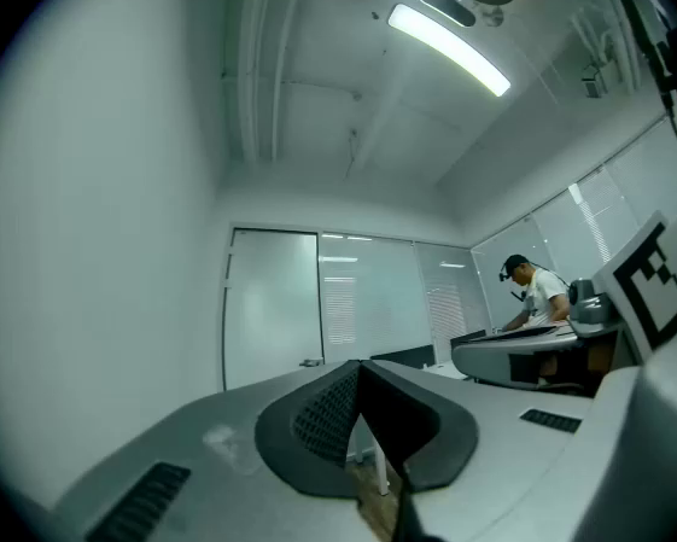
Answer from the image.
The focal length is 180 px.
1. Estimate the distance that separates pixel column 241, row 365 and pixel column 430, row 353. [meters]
It comes to 1.926 meters.
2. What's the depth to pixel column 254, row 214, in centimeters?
It's 186.6 centimeters away.
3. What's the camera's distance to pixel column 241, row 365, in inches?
54.9 inches, roughly.
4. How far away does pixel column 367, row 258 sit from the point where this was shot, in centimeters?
Depth: 206.2 centimeters.
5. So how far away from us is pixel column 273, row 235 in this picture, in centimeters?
That's 187.0 centimeters.
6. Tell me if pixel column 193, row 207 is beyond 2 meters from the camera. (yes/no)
no
